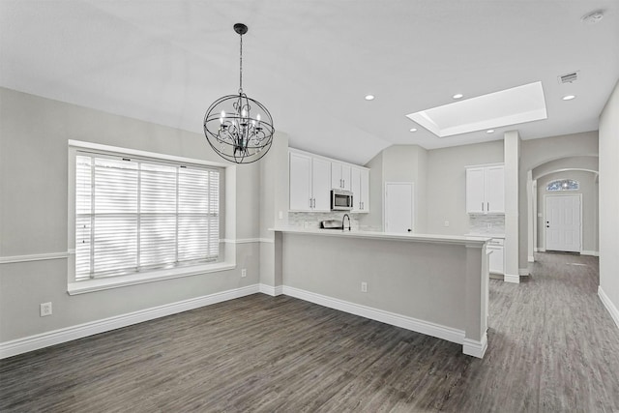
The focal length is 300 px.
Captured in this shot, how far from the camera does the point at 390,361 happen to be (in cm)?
269

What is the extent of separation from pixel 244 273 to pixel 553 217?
10839 millimetres

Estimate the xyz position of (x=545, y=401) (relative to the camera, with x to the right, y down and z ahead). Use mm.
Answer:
(1693, 1405, 2125)

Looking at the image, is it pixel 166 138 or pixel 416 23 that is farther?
pixel 166 138

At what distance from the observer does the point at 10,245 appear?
275 cm

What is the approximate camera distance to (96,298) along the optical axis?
130 inches

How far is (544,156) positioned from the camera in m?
6.02

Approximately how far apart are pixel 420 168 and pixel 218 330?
546cm

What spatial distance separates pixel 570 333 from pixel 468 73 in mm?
3108

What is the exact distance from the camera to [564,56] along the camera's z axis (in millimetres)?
2887

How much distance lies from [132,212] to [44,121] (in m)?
1.33

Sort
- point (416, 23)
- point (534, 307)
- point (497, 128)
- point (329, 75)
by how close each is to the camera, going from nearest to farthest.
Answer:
point (416, 23)
point (329, 75)
point (534, 307)
point (497, 128)

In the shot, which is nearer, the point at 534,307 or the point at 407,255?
the point at 407,255

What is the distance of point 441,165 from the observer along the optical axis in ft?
22.9

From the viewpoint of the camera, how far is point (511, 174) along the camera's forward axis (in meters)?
5.66

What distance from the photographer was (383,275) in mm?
3629

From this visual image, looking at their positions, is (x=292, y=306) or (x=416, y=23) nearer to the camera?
(x=416, y=23)

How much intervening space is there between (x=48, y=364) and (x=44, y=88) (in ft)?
8.41

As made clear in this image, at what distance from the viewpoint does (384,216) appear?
22.8 ft

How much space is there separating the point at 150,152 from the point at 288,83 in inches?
75.7

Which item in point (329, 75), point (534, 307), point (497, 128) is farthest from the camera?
point (497, 128)

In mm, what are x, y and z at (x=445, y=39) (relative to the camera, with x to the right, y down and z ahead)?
(1197, -1474, 2604)

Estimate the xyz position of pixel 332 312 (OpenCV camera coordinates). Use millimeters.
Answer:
(304, 1423, 3953)
